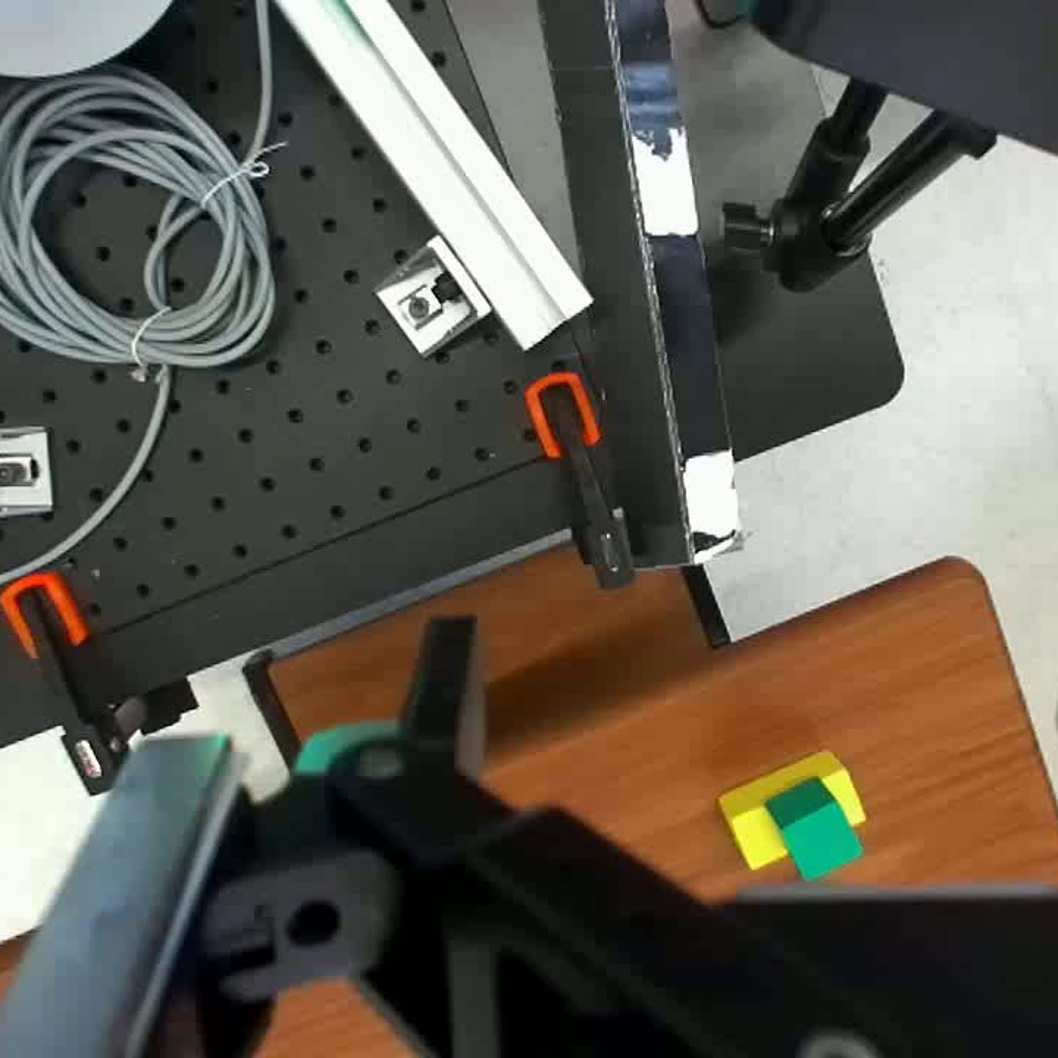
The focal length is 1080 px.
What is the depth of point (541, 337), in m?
0.504
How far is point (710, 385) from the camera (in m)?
0.541
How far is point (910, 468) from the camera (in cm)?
130.5
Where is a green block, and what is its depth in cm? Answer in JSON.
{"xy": [813, 828], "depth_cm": 48.6}
